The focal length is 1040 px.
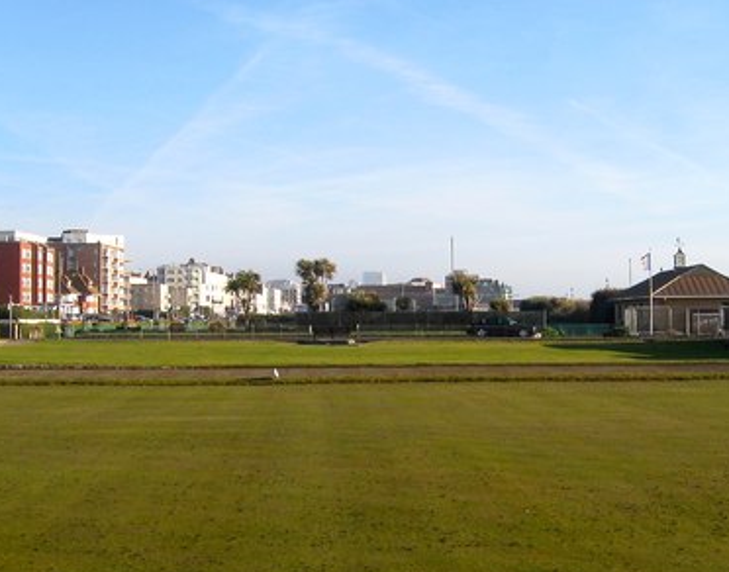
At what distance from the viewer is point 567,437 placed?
70.8 feet

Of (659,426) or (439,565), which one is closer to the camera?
(439,565)

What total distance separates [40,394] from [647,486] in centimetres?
2442

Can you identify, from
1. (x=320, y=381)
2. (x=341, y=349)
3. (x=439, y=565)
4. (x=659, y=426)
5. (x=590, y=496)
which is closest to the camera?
(x=439, y=565)

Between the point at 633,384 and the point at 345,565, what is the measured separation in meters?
28.4

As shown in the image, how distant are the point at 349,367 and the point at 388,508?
116 feet

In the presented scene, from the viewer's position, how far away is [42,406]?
30017mm

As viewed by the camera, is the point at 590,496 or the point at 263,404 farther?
the point at 263,404

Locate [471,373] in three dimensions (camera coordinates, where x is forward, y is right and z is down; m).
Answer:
(43.82, 4.53, 3.71)

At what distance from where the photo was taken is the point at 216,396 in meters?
33.6

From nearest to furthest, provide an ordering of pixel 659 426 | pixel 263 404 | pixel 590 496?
pixel 590 496 → pixel 659 426 → pixel 263 404

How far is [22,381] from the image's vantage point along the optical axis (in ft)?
131

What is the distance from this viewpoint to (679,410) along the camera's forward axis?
27.4 meters

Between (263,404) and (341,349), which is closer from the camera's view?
(263,404)

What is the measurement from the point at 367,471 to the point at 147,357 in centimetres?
4727

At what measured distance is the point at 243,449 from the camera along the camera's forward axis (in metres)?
20.1

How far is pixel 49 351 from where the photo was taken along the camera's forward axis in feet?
240

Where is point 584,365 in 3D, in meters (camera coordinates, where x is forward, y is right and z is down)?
(50.17, 10.73, 3.88)

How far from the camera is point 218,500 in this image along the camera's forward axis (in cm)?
1448

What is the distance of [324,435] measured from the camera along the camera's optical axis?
22278mm

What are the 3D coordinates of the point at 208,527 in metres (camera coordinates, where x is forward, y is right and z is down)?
(12.63, -1.89, 2.95)

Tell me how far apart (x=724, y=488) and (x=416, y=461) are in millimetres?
5401

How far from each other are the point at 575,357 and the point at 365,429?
3979 cm
